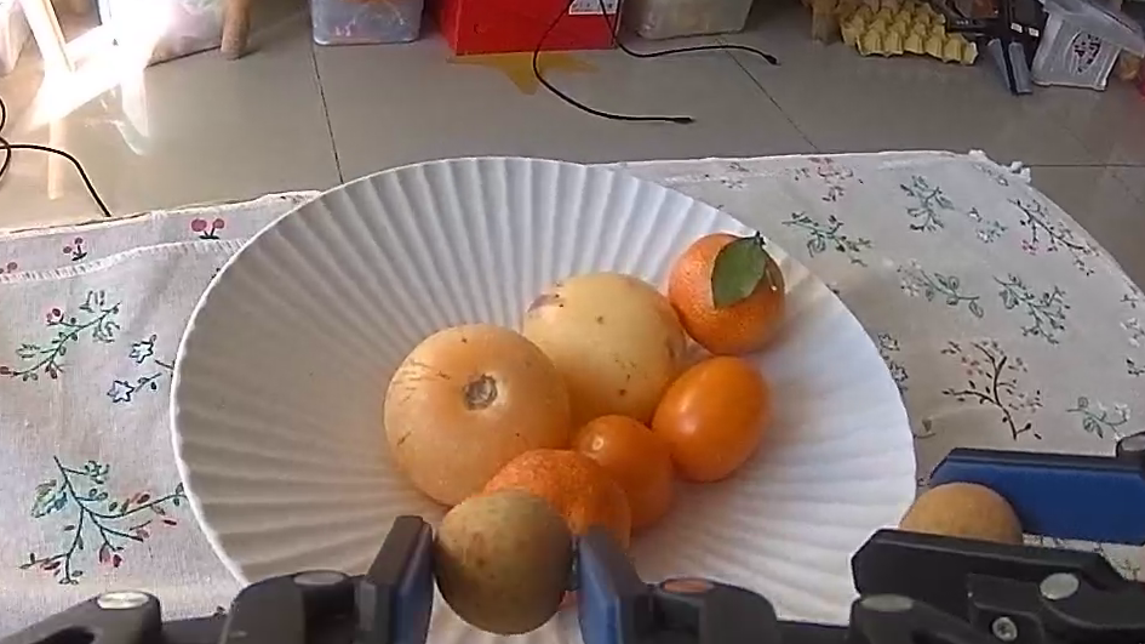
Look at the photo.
**In this photo, which way should my eyes move to go from the green leaf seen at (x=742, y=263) to the small brown round fruit seen at (x=505, y=542), left or right? Answer in JSON.**
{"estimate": "left"}

**Adding atmospheric haze in post, where far objects fade toward gray, which of the larger orange seen at (x=714, y=416) or the small brown round fruit seen at (x=505, y=542) would keep more of its original color? Answer in JSON.**
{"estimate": "the small brown round fruit"}

**From the camera's view, does putting your hand on the right side of the green leaf and pushing move the green leaf toward the small brown round fruit seen at (x=505, y=542)? Answer in JSON.**
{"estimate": "yes"}

